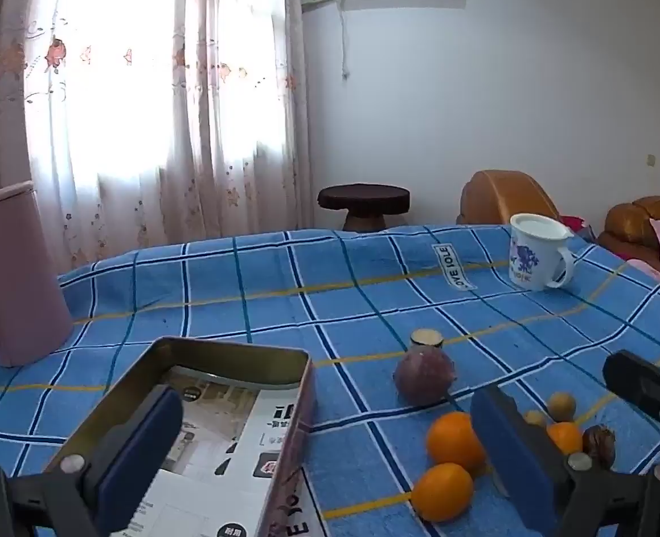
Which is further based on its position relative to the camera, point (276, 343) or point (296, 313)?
point (296, 313)

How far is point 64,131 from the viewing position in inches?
30.86

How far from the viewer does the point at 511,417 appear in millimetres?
82

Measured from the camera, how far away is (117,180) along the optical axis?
1087 mm

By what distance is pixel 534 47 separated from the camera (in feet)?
6.094

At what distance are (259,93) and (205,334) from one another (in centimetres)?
196.9

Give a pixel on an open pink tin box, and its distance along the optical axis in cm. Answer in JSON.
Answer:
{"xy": [199, 447], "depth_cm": 22.7}

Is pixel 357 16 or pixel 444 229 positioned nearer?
pixel 444 229

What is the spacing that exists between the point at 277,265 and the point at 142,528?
1.227ft

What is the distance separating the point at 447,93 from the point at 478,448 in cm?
257.0

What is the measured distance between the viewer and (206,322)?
1.318ft

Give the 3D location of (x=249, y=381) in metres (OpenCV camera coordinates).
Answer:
(-0.073, 0.101, 0.298)

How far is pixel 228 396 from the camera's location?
282 millimetres

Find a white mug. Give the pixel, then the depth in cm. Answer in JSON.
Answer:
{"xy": [540, 253], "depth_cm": 43.7}

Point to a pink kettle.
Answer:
(2,276)

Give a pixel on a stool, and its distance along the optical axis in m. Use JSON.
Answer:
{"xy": [364, 202], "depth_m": 2.125}

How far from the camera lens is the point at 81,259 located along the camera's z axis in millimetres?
919

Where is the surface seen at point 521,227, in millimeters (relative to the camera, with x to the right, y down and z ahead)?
(292, -66, 470)

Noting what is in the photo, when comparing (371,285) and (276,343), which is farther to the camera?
(371,285)

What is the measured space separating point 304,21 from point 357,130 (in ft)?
3.379

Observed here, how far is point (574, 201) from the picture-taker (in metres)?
2.155
